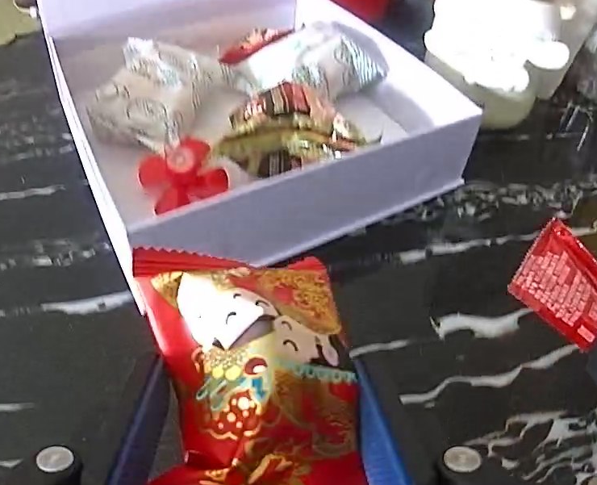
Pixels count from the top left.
When pixel (517, 257) and pixel (557, 348) are compared by camera distance, the farther is pixel (517, 257).
In camera coordinates, pixel (302, 94) has a depth of 11.2 inches.
In camera coordinates, pixel (553, 460) has a depth of 8.1 inches.
Measured point to point, pixel (302, 94) and pixel (517, 257) are 6.6 inches apart.
Pixel (110, 110) sits 11.8 inches from the camera.
From where the picture was taken, pixel (449, 283) is about 10.7 inches away.
